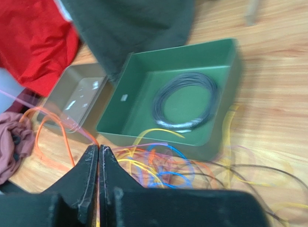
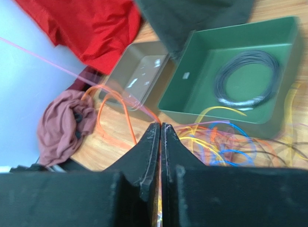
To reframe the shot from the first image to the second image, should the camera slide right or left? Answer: Left.
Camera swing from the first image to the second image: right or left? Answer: Left.
